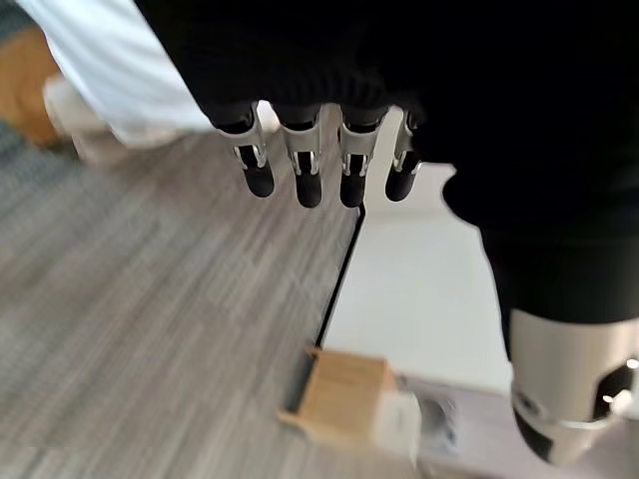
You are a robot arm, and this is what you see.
Along the camera's viewing axis, point x=438, y=325 is 48.9 inches out.
Of point x=54, y=307 and point x=240, y=373, the one in front from the camera's view is point x=54, y=307.
From the lens, point x=337, y=257 is about 60.4 inches away.
